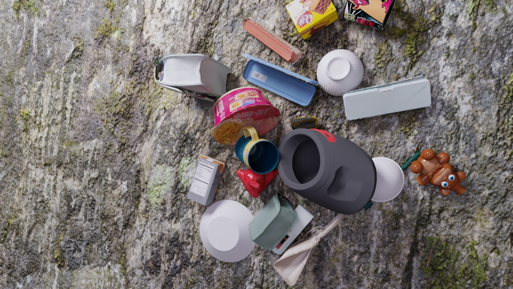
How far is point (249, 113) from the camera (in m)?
0.908
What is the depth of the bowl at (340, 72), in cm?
91.8
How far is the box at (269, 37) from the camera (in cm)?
99.2
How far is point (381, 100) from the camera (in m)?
0.852
